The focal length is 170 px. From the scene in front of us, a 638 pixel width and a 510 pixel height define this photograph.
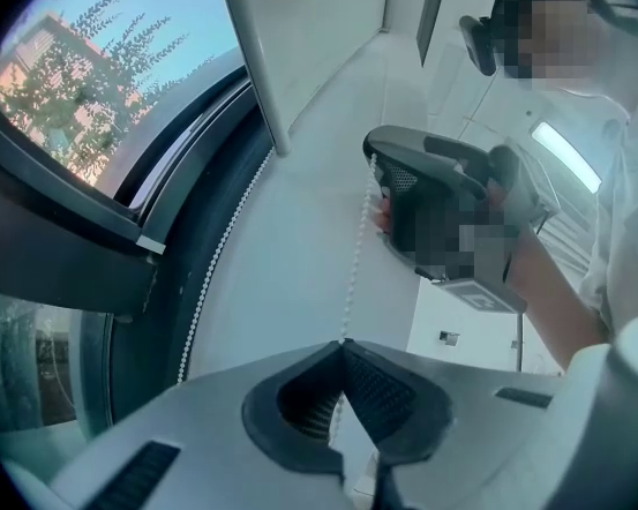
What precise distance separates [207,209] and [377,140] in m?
0.186

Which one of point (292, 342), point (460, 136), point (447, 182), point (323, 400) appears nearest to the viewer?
point (323, 400)

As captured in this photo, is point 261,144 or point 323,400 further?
point 261,144

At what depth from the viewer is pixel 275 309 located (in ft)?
0.569

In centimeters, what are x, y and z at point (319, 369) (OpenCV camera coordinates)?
(-0.1, 5.9, 7.9)

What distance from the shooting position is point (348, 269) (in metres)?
0.174

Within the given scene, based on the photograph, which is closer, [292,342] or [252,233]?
[292,342]

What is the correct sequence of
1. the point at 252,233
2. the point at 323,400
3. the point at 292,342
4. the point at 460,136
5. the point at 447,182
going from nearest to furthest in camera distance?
1. the point at 323,400
2. the point at 447,182
3. the point at 292,342
4. the point at 252,233
5. the point at 460,136

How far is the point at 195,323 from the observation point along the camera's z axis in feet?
0.558

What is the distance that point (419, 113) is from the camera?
23.9 cm

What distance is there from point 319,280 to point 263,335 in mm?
81

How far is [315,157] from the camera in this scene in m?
0.225

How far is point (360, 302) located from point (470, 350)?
205.4 centimetres

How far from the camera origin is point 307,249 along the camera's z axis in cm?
18.7

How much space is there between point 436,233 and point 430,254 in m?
0.019

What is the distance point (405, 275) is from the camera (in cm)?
16.2

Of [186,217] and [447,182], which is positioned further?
[186,217]

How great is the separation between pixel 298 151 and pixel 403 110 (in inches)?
8.49

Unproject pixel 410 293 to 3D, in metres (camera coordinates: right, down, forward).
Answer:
(0.090, 0.039, 0.157)

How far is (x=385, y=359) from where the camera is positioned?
0.251 ft

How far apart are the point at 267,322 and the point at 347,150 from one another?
24.1 cm

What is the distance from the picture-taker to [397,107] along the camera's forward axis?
247 millimetres

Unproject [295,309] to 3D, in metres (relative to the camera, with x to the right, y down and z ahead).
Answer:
(-0.024, 0.055, 0.171)
